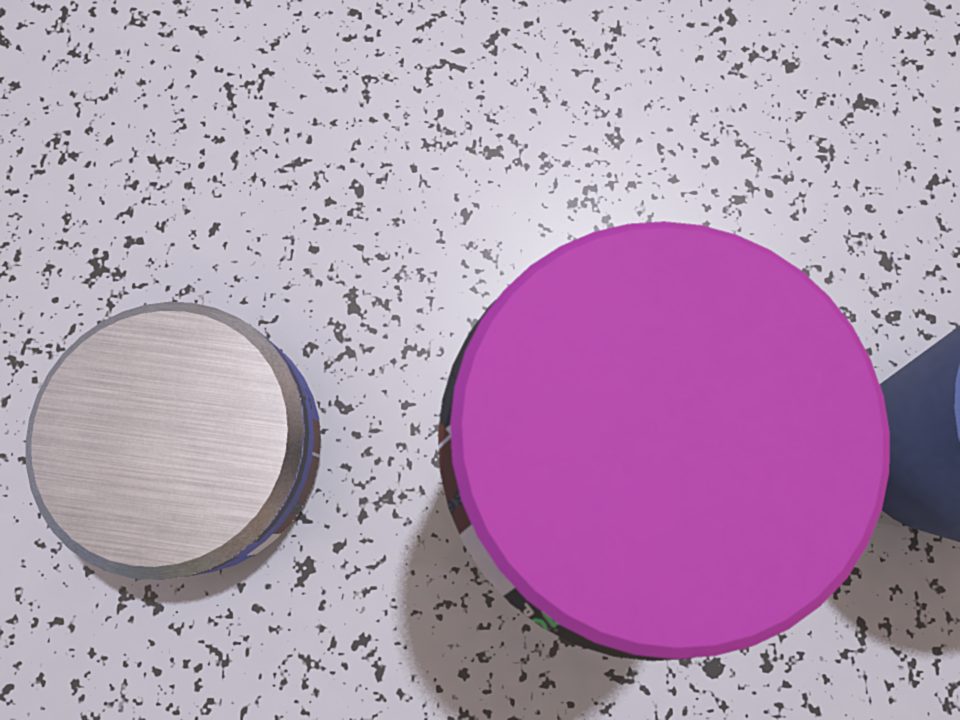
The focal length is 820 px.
From the viewpoint of this photo, the can at pixel (x=171, y=442) is 24.6 cm away.
The range from the camera to the jar at pixel (x=664, y=443) is 13.5 cm.
The distance of the jar at pixel (x=664, y=443) from the can at pixel (x=171, y=442) is about 16.6 cm.
Relative to the camera, the point at (x=594, y=434) sits at a depth of 13.6 cm.
Of the point at (x=584, y=383) and the point at (x=93, y=463), nearest the camera position is the point at (x=584, y=383).
Between the point at (x=773, y=379) and the point at (x=46, y=457), the one that comes first in depth is the point at (x=773, y=379).
